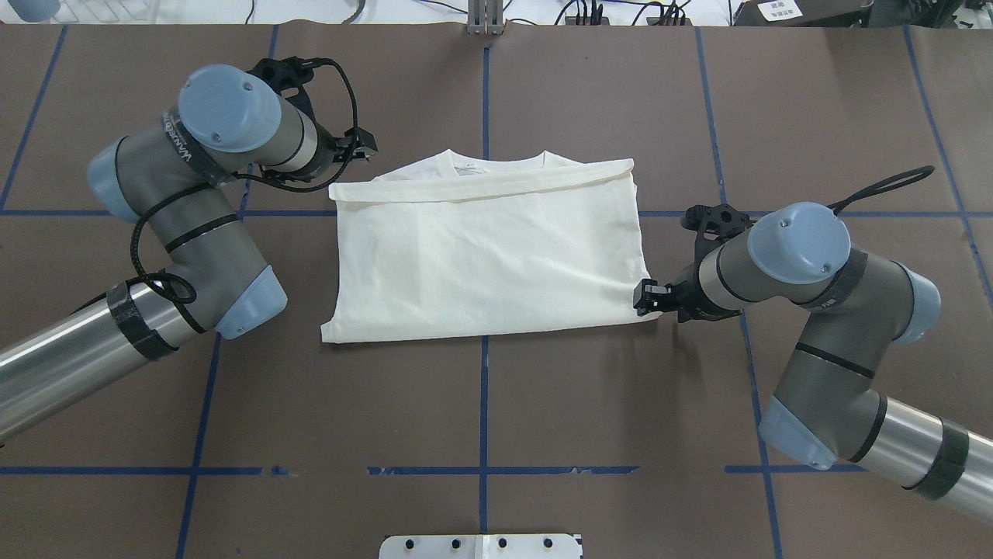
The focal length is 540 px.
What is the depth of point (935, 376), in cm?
81.6
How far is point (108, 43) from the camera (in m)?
1.02
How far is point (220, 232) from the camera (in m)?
0.54
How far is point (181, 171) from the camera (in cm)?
51.6
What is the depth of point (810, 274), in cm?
49.7
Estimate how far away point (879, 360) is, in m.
0.53
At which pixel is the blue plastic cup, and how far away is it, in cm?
(29, 11), 107.7 cm
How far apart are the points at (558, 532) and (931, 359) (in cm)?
62.4
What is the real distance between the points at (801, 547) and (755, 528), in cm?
6.6
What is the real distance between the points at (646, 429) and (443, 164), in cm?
53.4
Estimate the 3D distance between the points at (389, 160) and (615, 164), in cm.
38.5
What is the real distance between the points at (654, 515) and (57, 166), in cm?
110.1
